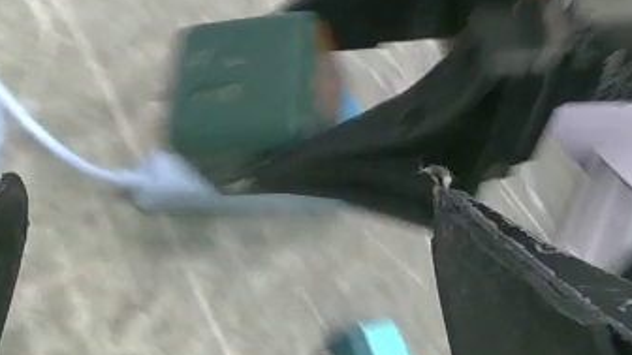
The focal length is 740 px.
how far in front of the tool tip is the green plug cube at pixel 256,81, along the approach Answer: 9.9 cm.
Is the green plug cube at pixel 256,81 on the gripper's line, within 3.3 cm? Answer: no
